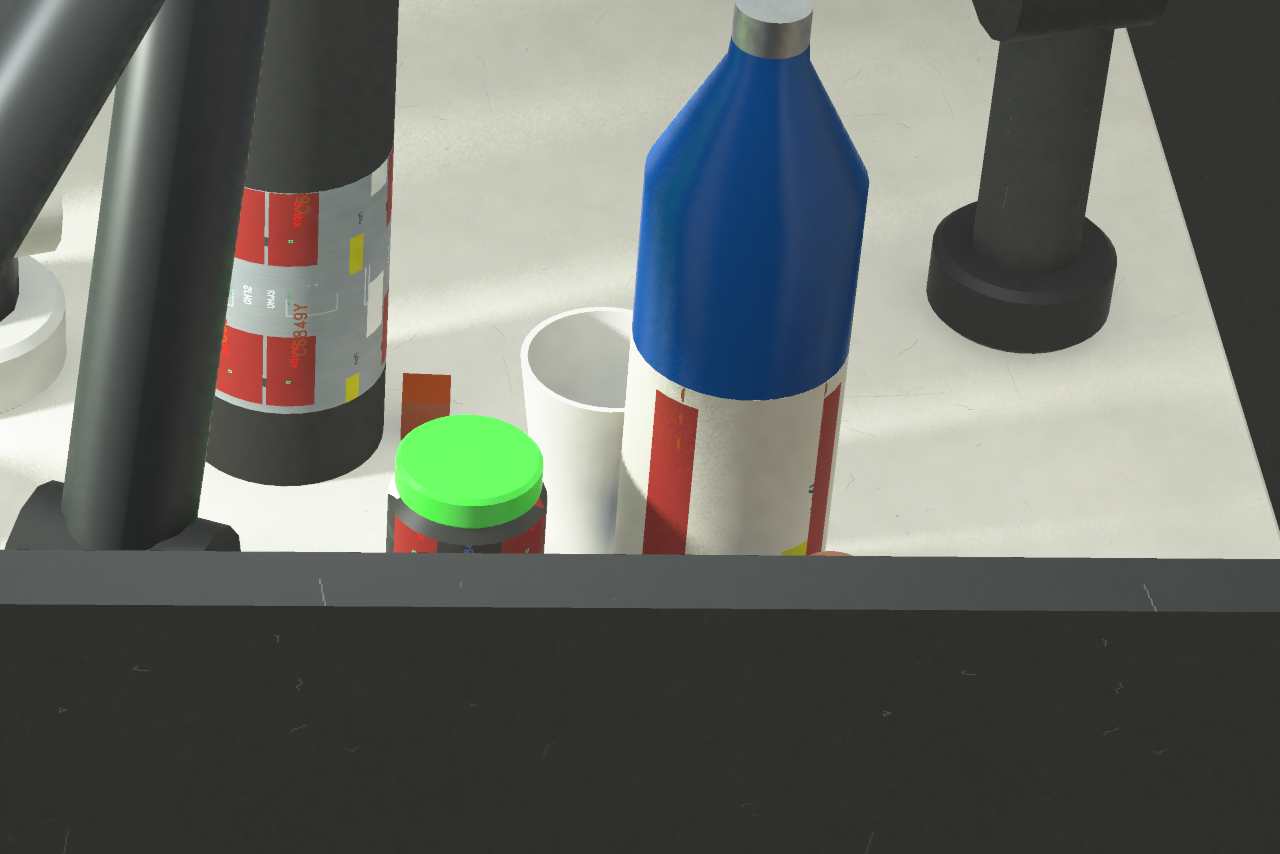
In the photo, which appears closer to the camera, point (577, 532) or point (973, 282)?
point (577, 532)

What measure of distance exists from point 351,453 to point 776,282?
0.972 feet

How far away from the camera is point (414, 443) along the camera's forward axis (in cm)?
167.0

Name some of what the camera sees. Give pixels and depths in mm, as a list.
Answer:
- cube (423, 400): 1833 mm

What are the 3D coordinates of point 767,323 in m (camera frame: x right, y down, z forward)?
(0.049, -0.040, 1.603)

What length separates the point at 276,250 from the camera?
173.6 centimetres

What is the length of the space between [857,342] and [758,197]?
358 mm

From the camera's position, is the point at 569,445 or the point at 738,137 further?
the point at 569,445

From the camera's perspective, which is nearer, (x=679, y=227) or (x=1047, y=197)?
(x=679, y=227)

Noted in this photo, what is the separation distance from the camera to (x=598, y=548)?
70.26 inches

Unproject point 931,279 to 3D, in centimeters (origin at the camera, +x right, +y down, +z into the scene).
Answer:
(13.7, -6.9, 194.2)

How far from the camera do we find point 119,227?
1.522m

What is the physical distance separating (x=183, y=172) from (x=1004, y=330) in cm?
53.0

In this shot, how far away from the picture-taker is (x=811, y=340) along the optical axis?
1.617 m

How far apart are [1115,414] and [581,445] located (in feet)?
0.941

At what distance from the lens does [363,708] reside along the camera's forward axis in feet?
3.225

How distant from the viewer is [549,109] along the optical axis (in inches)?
81.38

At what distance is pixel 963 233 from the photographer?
6.370ft
